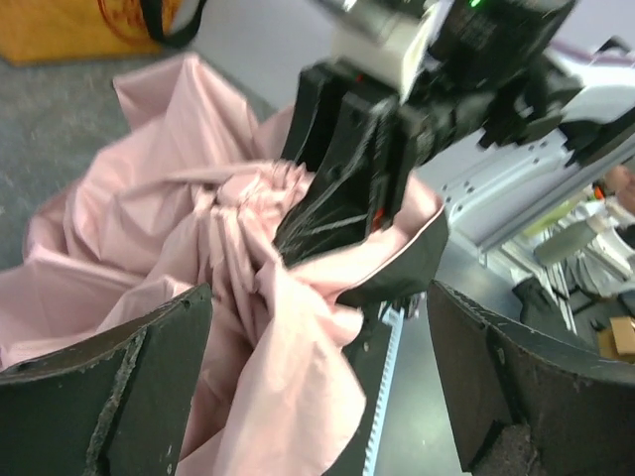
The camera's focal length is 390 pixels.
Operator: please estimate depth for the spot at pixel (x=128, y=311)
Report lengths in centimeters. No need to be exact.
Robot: 18 centimeters.
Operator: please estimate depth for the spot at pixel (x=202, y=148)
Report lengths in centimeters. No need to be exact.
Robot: 27 centimeters.
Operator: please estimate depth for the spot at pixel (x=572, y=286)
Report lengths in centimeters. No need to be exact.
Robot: 155 centimeters.
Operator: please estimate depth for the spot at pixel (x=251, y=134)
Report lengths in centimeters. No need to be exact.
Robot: 27 centimeters.
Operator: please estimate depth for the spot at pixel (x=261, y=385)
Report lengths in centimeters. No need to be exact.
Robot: 19 centimeters.
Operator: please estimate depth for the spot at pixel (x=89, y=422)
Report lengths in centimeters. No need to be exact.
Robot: 7 centimeters.
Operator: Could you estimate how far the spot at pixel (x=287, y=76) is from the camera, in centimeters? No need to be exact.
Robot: 76 centimeters.
